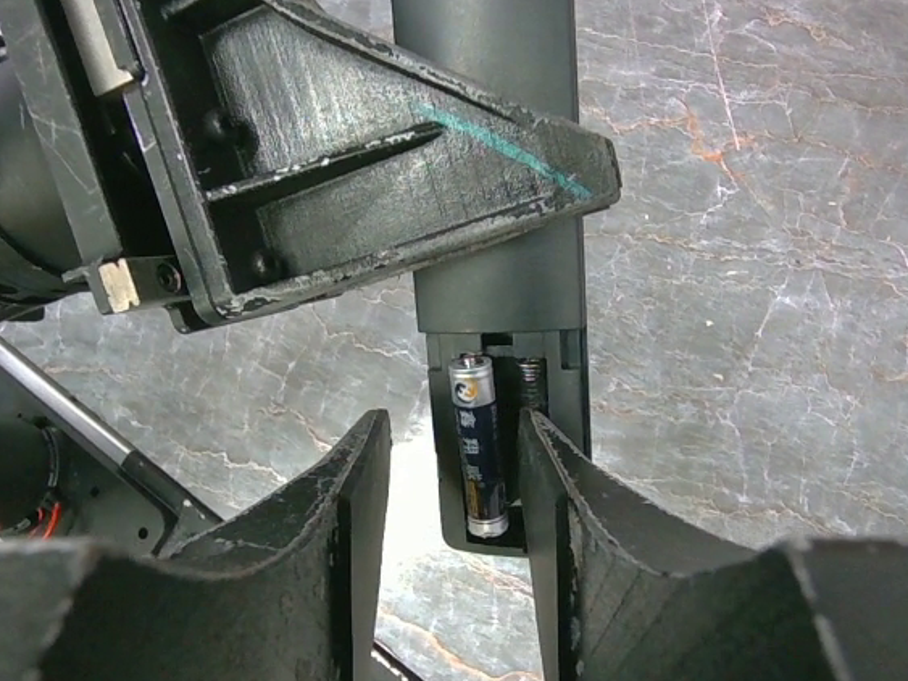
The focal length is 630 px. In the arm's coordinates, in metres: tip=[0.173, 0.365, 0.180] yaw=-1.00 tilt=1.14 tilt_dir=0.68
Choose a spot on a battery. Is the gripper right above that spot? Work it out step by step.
Battery: pixel (473, 392)
Going straight down, the gripper lands at: (452, 426)
Offset right in the picture ≈ 0.007 m
Offset up in the picture ≈ 0.006 m
Picture right, in the arm's axes = (cos(yaw), sin(yaw)) = (cos(-1.00), sin(-1.00)) = (0.540, -0.841)
Picture up, in the arm's axes = (-sin(yaw), cos(yaw)) = (0.841, 0.540)
Move = offset right * picture right + offset up * picture up = 0.007 * (0.540, -0.841) + 0.006 * (0.841, 0.540) = (0.009, -0.003) m
Goal = tip + move = (0.173, 0.365) + (0.009, -0.003) = (0.182, 0.362) m
Length of the move = sqrt(0.009^2 + (-0.003)^2) = 0.009 m
Lined up (within 0.02 m)? 0.009 < 0.02, so yes
